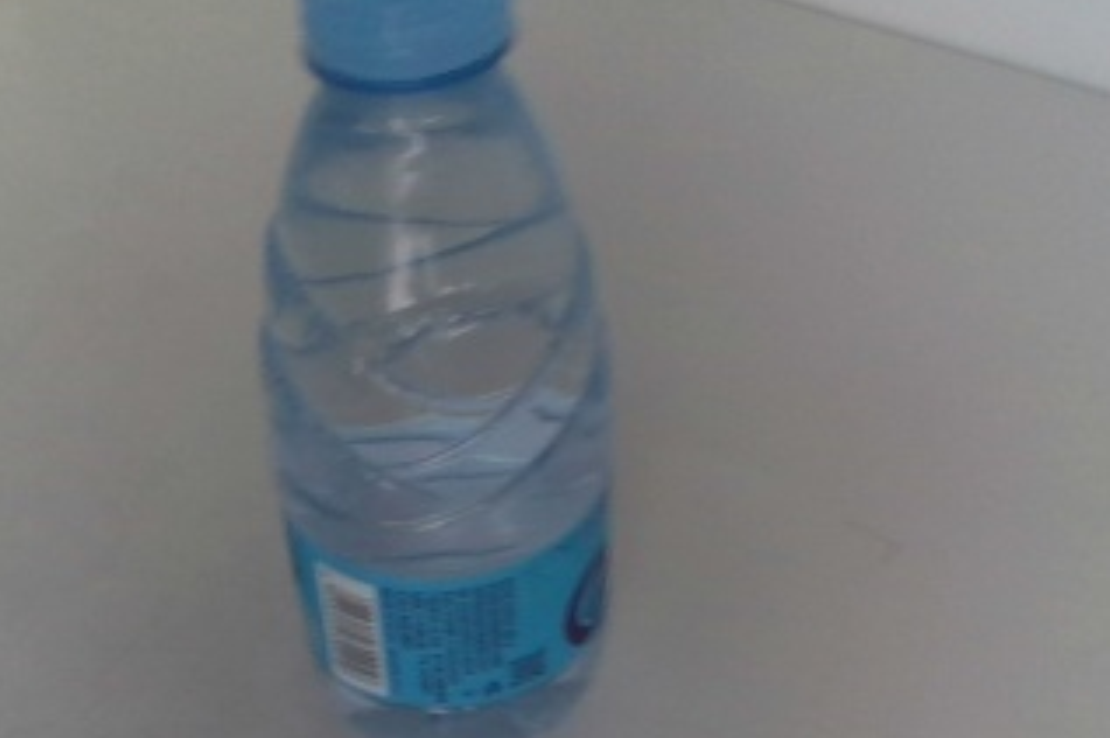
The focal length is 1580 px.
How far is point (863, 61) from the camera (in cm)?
53.2
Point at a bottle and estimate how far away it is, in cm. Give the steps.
Position in the image: (432, 341)
Edge pixels: (264, 352), (598, 310)
Span in the image = sqrt((598 - 264)^2 + (352 - 310)^2) = 337 px
Physical span: about 5.9 cm
Depth = focal length * physical span / span in the image = 1580 * 5.9 / 337 = 27.7 cm
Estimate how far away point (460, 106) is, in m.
0.241
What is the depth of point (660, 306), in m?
0.445
